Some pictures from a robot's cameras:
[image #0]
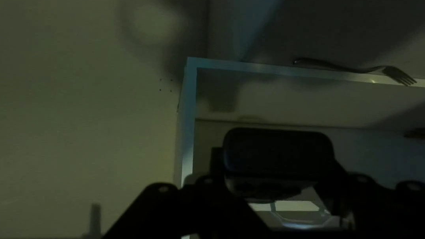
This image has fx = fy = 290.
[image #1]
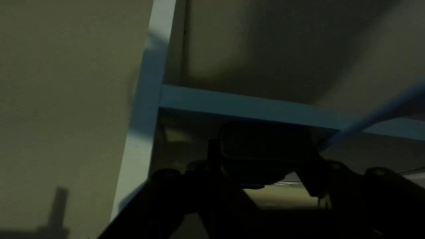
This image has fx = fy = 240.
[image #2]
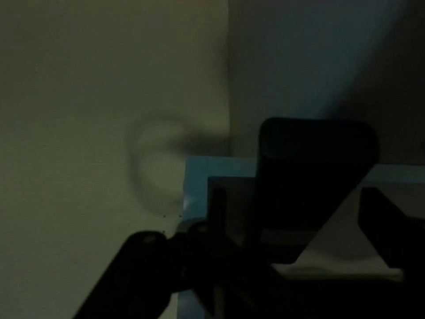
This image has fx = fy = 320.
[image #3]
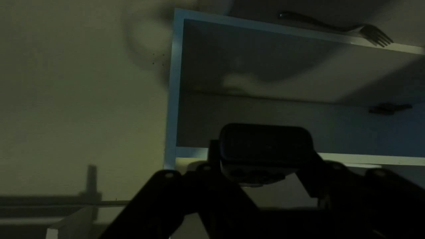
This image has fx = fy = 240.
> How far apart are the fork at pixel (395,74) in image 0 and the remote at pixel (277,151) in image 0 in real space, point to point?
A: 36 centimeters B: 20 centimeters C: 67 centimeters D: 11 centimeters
A
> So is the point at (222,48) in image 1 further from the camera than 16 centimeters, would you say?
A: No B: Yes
B
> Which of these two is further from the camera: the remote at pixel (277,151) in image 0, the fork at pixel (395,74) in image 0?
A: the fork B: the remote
A
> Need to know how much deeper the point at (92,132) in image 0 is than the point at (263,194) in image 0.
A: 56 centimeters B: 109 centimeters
A
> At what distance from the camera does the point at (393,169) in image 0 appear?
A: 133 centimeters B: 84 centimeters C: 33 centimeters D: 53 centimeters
B
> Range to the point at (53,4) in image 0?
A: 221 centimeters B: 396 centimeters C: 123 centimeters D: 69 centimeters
D
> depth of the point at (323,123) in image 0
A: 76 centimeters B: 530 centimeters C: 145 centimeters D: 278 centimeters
A
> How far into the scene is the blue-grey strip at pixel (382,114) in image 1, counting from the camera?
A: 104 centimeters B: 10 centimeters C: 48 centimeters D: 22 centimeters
B
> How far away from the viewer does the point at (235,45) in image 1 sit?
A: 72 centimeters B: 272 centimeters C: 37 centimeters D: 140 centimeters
C
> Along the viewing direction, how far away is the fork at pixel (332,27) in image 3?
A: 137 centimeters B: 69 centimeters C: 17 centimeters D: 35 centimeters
D
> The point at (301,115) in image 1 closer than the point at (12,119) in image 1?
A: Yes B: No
A
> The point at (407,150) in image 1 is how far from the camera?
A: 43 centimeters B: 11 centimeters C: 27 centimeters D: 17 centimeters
D
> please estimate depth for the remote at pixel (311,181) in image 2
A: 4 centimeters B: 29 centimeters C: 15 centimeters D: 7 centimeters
C
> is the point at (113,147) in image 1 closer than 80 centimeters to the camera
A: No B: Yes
B
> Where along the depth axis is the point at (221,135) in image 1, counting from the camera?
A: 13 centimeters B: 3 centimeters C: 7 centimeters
A
